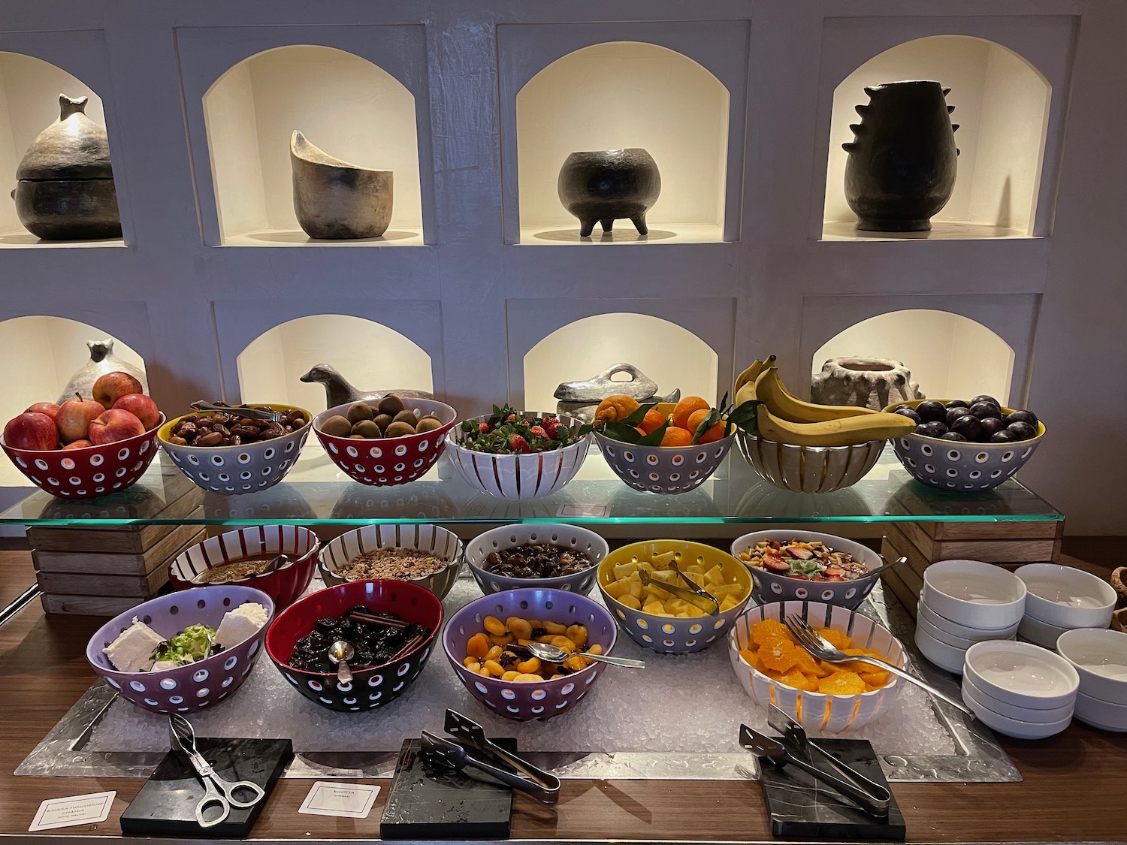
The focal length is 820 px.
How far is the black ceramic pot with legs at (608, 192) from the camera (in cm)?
168.2
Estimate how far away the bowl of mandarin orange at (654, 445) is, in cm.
129.1
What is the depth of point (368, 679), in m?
1.25
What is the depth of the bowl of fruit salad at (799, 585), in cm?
139.9
